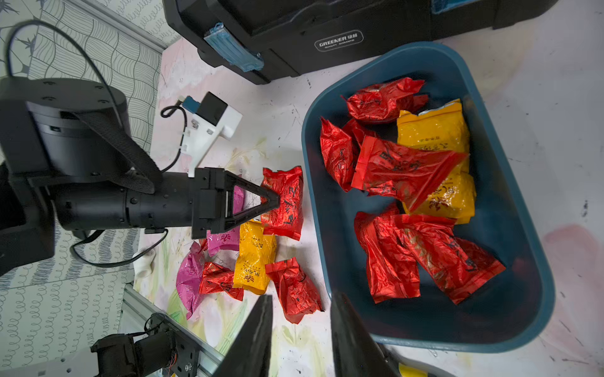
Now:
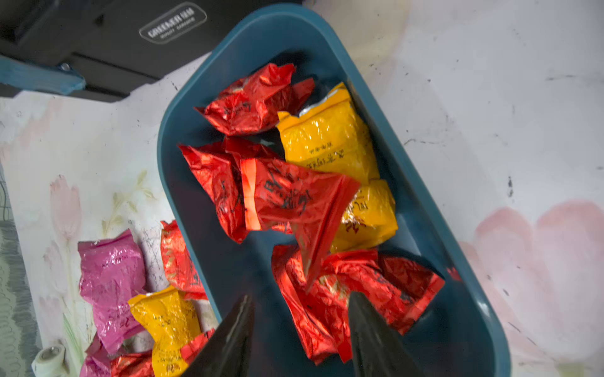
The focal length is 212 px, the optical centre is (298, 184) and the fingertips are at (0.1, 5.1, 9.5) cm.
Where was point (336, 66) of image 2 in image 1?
[456, 88]
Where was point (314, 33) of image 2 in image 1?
[449, 63]
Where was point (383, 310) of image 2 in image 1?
[446, 272]
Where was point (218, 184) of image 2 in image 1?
[337, 151]
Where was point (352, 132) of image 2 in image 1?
[458, 133]
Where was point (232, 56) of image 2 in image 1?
[378, 67]
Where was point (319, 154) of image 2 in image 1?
[427, 143]
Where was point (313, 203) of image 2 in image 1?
[425, 165]
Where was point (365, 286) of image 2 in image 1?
[436, 249]
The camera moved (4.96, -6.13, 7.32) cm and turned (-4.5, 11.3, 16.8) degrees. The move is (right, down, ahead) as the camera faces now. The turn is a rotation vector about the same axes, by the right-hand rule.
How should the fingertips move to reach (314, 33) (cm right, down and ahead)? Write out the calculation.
In image 1: (449, 63)
Lens distortion: small
Corrected for the turn = (449, 63) rotated by (4.5, -11.3, -16.8) degrees = (360, 21)
Disparity in x = 360 − 314 = 46 px
Pixels from centre = 360 − 298 = 62 px
Depth = (focal length × move right − pixels from centre × move ahead) / disparity = (212 × 4.96 − 62 × 7.32) / 46 = (1051.52 − 453.84) / 46 = 597.68 / 46 = 13.0 cm
Right of the camera ≈ 1.0 cm
Down from the camera ≈ -8.7 cm
From the fingertips = (right, down, depth) − fingertips = (1.0, -8.7, 13.0) − (0.1, 5.1, 9.5) = (0.9, -13.8, 3.5) cm
Would closing now pinch that exact spot? no
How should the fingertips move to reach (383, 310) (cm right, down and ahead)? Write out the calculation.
In image 1: (446, 272)
Lens distortion: small
Corrected for the turn = (446, 272) rotated by (4.5, -11.3, -16.8) degrees = (403, 210)
Disparity in y = 210 − 310 = -100 px
Pixels from centre = 210 − 184 = 26 px
Depth = (focal length × move down − pixels from centre × move ahead) / disparity = (212 × (-6.13) − 26 × 7.32) / (-100) = (-1299.56 − 190.32) / (-100) = -1489.88 / (-100) = 14.9 cm
Right of the camera ≈ 6.0 cm
Down from the camera ≈ 8.3 cm
From the fingertips = (right, down, depth) − fingertips = (6.0, 8.3, 14.9) − (0.1, 5.1, 9.5) = (5.9, 3.2, 5.4) cm
Would closing now pinch that exact spot? no
